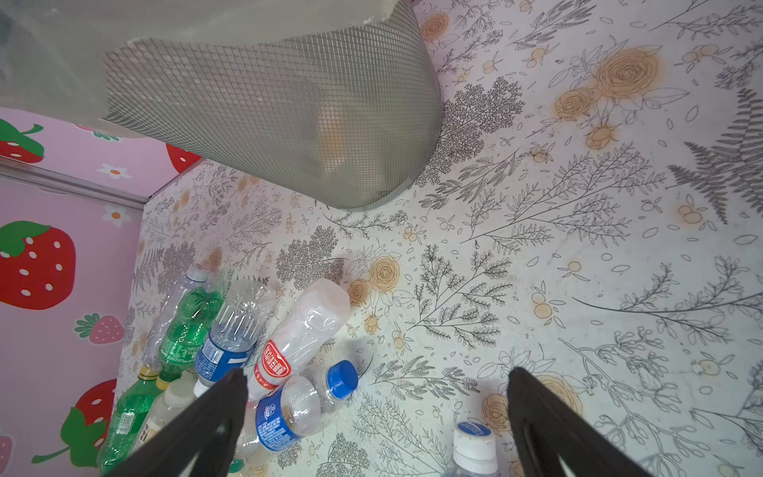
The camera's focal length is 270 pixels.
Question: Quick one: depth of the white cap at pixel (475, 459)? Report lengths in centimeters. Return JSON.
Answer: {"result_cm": 19.2}

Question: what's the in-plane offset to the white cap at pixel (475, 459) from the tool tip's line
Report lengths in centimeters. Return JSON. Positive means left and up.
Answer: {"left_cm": -7.2, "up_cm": -13.5}

